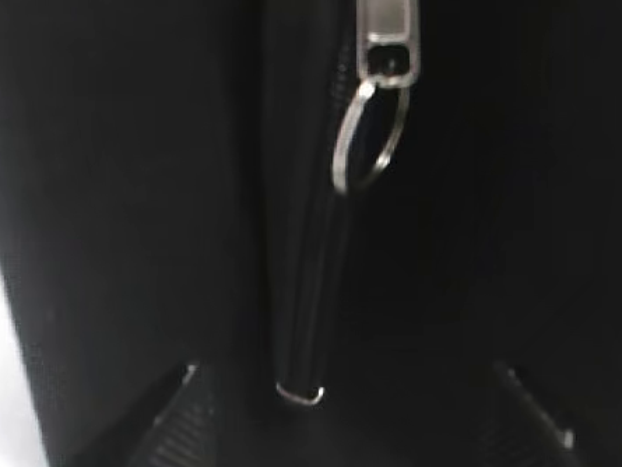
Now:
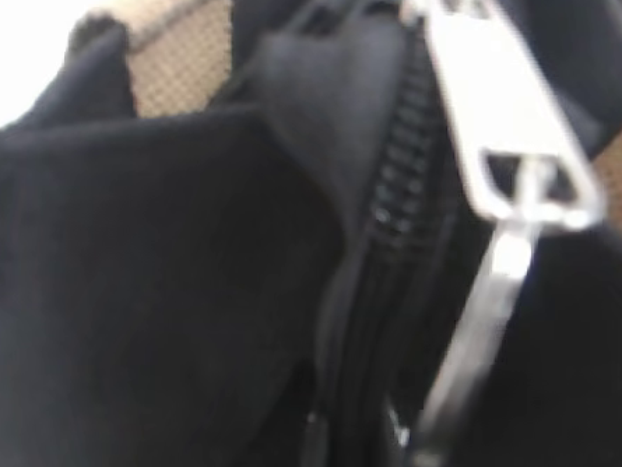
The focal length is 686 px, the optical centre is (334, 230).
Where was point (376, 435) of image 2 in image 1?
on the gripper
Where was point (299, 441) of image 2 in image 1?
on the gripper
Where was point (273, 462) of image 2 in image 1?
on the gripper
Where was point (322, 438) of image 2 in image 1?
on the gripper
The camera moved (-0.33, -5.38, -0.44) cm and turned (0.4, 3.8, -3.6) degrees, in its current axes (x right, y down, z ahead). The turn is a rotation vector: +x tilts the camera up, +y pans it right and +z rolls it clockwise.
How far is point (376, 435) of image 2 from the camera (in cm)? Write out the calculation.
Match in image 1: it moves with the camera, so can't triangulate
Depth ≈ 9.3 cm
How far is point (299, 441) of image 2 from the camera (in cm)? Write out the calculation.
Match in image 1: it moves with the camera, so can't triangulate
Depth ≈ 8.9 cm
